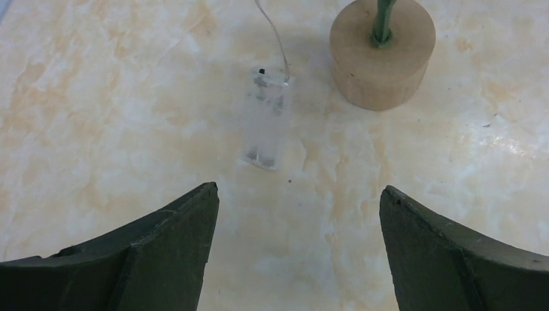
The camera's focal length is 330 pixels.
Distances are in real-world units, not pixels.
Calculate the distance from the spot at (181, 51) to the spot at (523, 230). -> 32.6 cm.
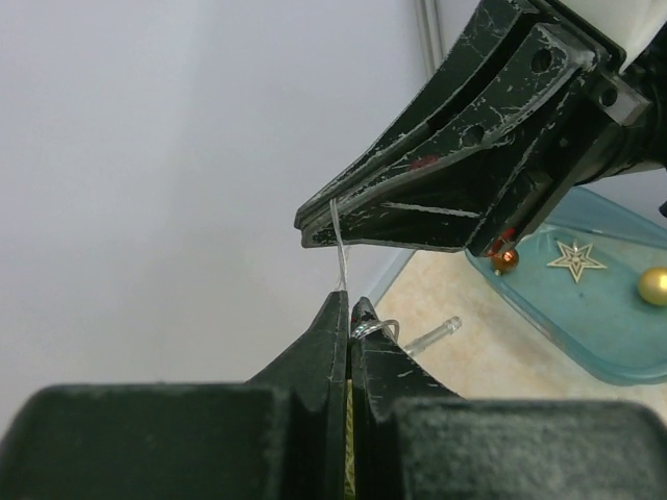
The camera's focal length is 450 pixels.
Calculate the distance from the spot at (159, 325) to the spot at (178, 52). -> 30.3 cm.
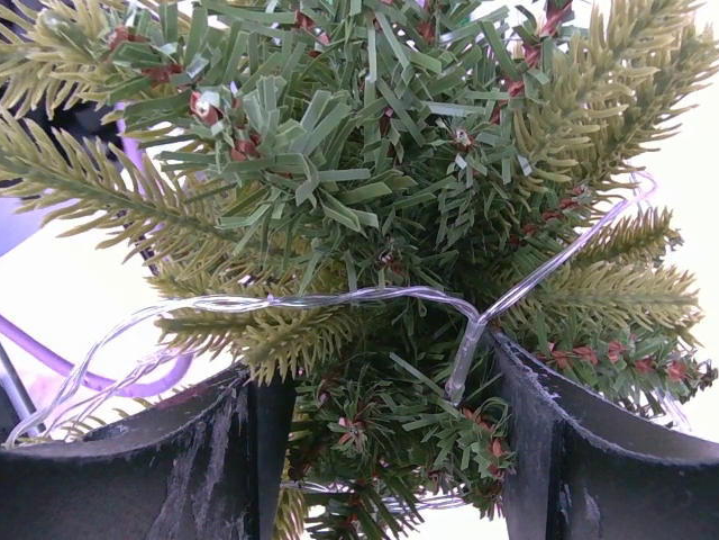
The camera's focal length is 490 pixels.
Calculate the distance from the spot at (518, 306) to the spot at (604, 143). -> 4.7 cm.
